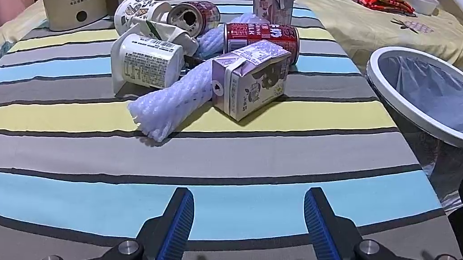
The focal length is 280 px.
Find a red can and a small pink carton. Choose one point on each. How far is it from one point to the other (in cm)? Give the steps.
Red can: pixel (240, 35), depth ≈ 29.6 cm
Small pink carton: pixel (248, 77), depth ≈ 22.8 cm
Offset in the image plane ≈ 6.0 cm
Depth offset = 29.6 - 22.8 = 6.8 cm
Straight-line distance = √(offset in the image plane² + depth offset²) = √(6.0² + 6.8²) = 9.1 cm
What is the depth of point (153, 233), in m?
0.084
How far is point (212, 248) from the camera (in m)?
0.159
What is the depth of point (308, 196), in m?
0.113
